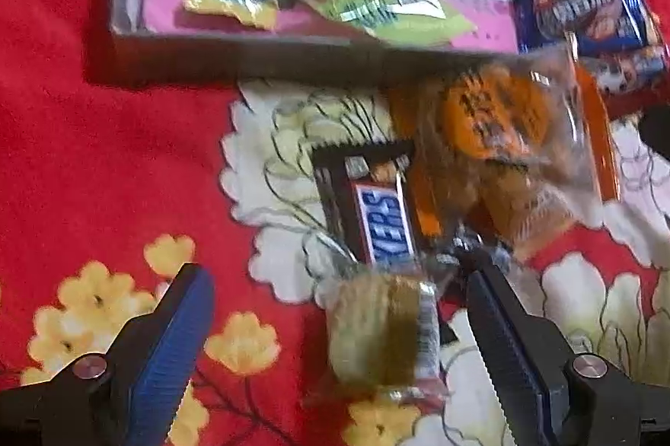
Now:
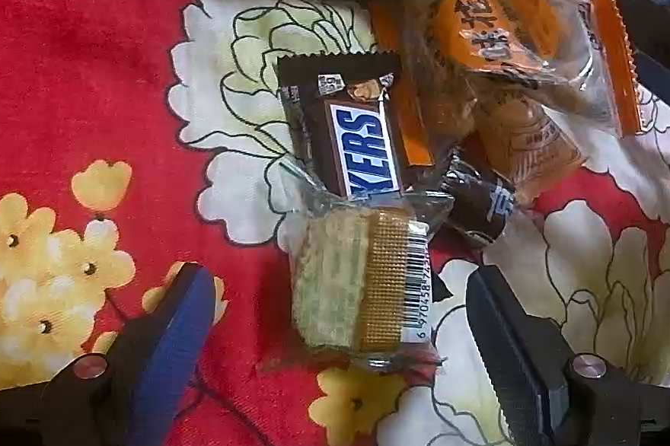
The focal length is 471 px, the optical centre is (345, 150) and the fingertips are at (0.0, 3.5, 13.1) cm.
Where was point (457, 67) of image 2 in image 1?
[460, 154]
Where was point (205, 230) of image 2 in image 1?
[256, 290]
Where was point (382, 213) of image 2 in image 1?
[400, 276]
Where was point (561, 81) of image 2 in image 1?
[547, 162]
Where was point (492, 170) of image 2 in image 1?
[493, 234]
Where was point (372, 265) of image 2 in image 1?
[392, 317]
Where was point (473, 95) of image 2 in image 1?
[475, 174]
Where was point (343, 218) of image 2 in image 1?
[369, 280]
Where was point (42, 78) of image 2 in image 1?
[113, 165]
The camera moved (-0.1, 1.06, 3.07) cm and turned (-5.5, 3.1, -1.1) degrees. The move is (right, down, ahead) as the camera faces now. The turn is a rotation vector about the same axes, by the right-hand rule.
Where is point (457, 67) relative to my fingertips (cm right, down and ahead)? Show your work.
Match in image 1: (460, 154)
Lens distortion: too large to triangulate
Depth by eye ≈ 13.6 cm
Right of the camera ≈ 3.4 cm
Down from the camera ≈ -2.5 cm
From the fingertips = (right, down, depth) − fingertips = (3.4, -2.5, 13.6) − (0.0, 3.5, 13.1) = (3.4, -6.0, 0.5) cm
Between the fingers? no
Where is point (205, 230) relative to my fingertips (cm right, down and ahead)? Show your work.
Match in image 1: (256, 290)
Lens distortion: small
With the camera's turn undone = (256, 290) rotated by (5.5, -3.1, 1.1) degrees = (229, 241)
Parallax in x = 229 − 205 = 24 px
Pixels from centre = 229 − 345 = -116 px
Depth = (focal length × move right − pixels from centre × move ahead) ÷ parallax = (471 × (-0.1) − (-116) × 3.07) ÷ 24 = (-47.1 − (-356.12)) ÷ 24 = 309.02 ÷ 24 = 12.9 cm
Right of the camera ≈ -4.0 cm
Down from the camera ≈ 2.3 cm
From the fingertips = (right, down, depth) − fingertips = (-4.0, 2.3, 12.9) − (0.0, 3.5, 13.1) = (-4.0, -1.2, -0.2) cm
Between the fingers? maybe
